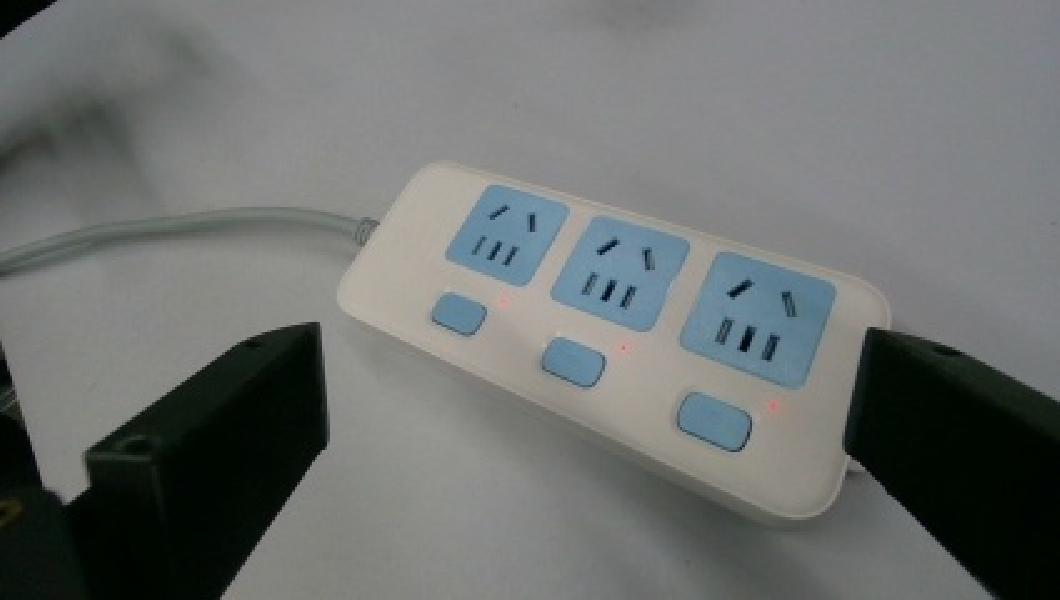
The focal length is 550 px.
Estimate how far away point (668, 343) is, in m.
0.154
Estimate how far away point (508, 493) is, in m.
0.174
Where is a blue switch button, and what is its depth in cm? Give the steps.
Pixel: (711, 418)
Edges: (706, 441), (723, 402)
Size in pixels = sqrt((723 - 706)**2 + (441 - 402)**2) = 43 px
Actual size ~ 1.1 cm
Distance = focal length * actual size / size in pixels = 550 * 1.1 / 43 = 14.1 cm
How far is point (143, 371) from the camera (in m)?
0.238
